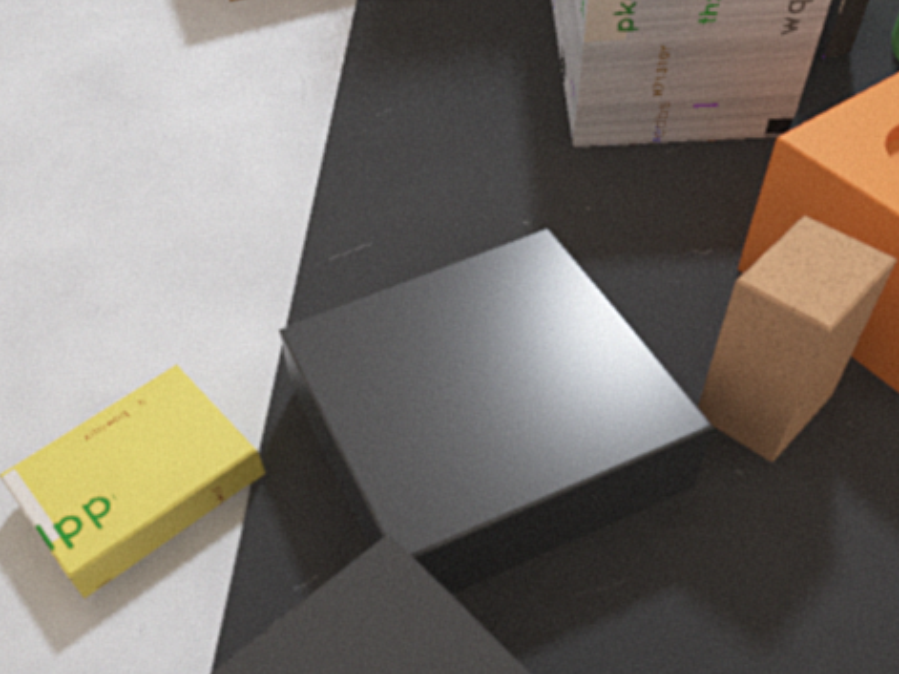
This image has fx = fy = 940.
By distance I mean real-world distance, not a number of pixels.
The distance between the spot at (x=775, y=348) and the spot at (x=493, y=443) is 7.5cm.
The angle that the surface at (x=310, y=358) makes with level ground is 1°.
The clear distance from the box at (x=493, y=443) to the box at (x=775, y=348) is 1.5cm.
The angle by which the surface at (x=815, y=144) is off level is 0°.
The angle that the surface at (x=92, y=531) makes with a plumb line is 90°.
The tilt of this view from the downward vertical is 42°.
